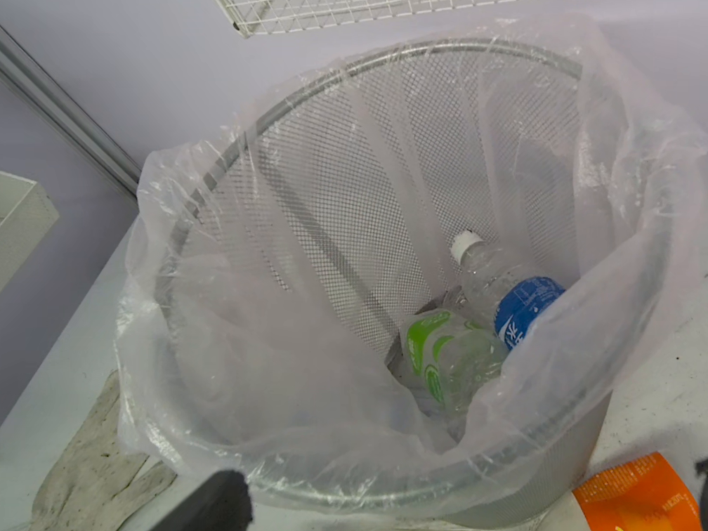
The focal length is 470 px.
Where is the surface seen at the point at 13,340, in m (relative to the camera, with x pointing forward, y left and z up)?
(0.734, 0.414, -0.082)

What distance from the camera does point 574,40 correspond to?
23.7 cm

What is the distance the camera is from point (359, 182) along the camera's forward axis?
1.228ft

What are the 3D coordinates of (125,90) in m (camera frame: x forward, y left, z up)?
(0.707, 0.293, 0.223)

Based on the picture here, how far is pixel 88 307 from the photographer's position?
2.475ft

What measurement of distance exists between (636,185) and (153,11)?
1.863 feet

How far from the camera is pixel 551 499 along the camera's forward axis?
1.172ft

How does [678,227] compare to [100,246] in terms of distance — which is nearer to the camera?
[678,227]

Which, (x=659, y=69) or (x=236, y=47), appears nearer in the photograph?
(x=659, y=69)

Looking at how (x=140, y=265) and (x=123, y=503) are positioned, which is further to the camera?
(x=123, y=503)

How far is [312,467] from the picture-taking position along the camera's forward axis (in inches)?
7.41

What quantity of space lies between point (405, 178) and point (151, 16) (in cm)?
38.6

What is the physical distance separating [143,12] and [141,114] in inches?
7.15

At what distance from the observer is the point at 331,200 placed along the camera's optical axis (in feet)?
1.220

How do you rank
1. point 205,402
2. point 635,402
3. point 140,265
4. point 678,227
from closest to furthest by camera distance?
point 678,227 < point 205,402 < point 140,265 < point 635,402

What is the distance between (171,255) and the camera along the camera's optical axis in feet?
0.901

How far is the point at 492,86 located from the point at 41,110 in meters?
0.688

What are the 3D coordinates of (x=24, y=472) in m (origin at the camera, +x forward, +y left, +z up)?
(0.640, 0.343, -0.206)

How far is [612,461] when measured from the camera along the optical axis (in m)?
0.379

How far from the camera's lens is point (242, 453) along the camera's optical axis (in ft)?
0.645

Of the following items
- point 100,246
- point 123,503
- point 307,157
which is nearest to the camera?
point 307,157

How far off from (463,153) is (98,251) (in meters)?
0.662

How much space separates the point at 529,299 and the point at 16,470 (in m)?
0.602
